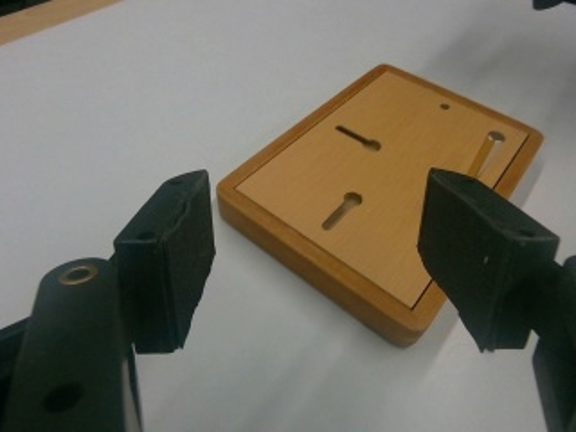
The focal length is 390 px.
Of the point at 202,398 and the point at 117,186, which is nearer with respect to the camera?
the point at 202,398

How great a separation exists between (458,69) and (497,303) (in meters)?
0.31

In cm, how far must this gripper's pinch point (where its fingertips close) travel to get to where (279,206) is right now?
8.9

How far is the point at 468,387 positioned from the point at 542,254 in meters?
0.12

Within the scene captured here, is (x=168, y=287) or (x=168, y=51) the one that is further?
(x=168, y=51)

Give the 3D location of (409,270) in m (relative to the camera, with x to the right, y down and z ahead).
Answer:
(0.055, 0.025, 0.176)

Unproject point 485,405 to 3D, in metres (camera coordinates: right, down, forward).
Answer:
(0.081, 0.078, 0.159)

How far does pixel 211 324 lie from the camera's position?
0.18 m

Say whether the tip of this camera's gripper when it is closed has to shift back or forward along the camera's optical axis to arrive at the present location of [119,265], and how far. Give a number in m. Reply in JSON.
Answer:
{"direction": "back", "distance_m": 0.032}

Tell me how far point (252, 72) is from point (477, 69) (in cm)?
19.4

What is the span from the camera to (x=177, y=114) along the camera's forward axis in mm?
272

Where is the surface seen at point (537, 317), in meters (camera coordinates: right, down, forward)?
(0.049, 0.020, 0.075)

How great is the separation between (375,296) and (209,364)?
0.08m

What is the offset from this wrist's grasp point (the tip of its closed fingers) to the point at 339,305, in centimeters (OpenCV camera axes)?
(1.8, 4.7, 7.6)

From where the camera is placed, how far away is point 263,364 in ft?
0.55

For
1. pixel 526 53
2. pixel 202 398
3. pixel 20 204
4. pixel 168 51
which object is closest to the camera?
pixel 202 398

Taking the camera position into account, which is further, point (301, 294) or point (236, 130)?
point (236, 130)

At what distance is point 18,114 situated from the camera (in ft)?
0.87

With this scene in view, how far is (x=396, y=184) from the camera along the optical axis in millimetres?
209

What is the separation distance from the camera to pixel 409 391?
0.16 metres

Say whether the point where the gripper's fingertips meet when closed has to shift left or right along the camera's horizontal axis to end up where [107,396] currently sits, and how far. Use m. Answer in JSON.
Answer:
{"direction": "left", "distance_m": 0.030}

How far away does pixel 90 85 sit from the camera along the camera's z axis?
290mm

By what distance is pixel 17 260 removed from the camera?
0.634 ft

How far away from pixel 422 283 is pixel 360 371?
0.153ft

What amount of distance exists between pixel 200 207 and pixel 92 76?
258 mm

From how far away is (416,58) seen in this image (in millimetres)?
338

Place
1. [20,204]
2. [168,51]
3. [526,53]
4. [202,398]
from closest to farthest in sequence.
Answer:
[202,398] → [20,204] → [168,51] → [526,53]
